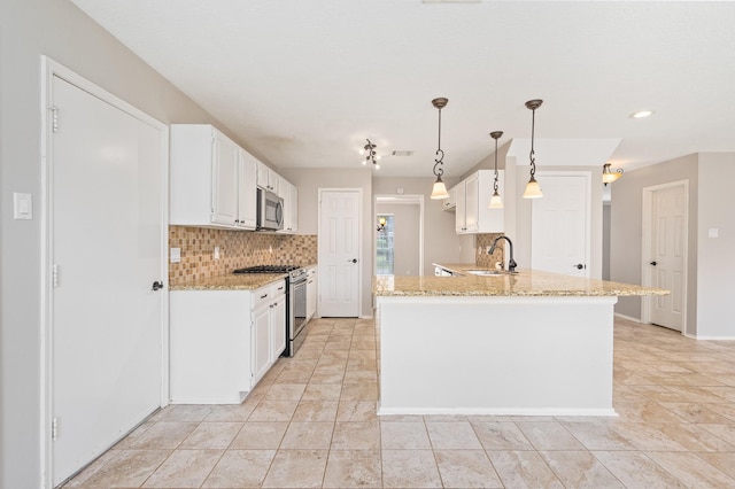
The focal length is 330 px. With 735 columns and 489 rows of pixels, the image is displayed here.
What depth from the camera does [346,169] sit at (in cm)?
520

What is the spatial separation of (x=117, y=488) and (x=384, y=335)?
158 cm

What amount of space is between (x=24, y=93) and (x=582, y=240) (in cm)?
510

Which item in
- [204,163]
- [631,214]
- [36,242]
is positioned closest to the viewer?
[36,242]

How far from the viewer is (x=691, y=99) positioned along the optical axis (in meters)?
2.71

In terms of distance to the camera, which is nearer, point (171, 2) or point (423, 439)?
point (171, 2)

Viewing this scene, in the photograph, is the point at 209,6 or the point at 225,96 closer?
the point at 209,6

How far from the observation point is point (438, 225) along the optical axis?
237 inches

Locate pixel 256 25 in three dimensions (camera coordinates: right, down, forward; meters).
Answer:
(-0.60, -1.19, 1.81)

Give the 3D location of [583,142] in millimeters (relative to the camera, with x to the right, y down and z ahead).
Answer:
(2455, -1153, 3795)

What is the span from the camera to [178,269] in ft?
8.38

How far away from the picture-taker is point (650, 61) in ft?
6.96

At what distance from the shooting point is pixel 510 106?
2830 millimetres

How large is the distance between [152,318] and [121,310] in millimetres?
281

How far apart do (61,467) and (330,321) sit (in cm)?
347

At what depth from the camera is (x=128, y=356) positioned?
2025 mm

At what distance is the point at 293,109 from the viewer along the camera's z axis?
9.64 feet

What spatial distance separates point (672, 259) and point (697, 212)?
0.74 meters

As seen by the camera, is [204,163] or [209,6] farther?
[204,163]

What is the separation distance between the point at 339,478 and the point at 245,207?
232cm

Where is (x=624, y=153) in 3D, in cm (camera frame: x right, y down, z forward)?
(326, -116, 425)

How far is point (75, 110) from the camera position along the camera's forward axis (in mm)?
1662

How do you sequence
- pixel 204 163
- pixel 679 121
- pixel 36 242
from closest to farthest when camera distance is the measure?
pixel 36 242
pixel 204 163
pixel 679 121
